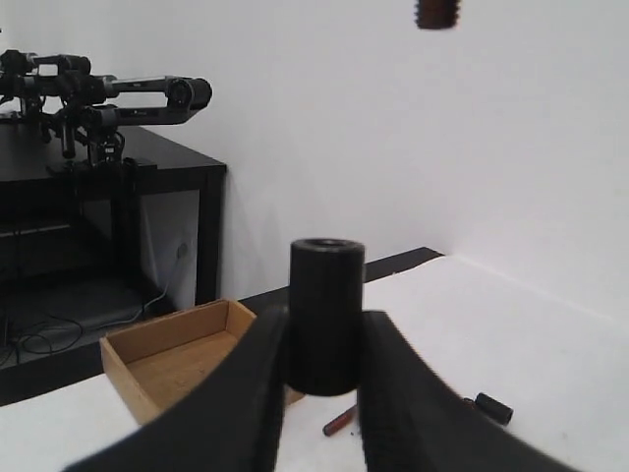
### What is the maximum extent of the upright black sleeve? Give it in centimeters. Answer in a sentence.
I'd guess 3.5 cm.

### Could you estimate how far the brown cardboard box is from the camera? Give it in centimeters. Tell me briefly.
About 54.2 cm from the camera.

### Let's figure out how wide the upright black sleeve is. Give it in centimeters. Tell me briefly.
The upright black sleeve: about 1.7 cm.

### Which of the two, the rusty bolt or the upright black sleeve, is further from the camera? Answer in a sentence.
The rusty bolt is further.

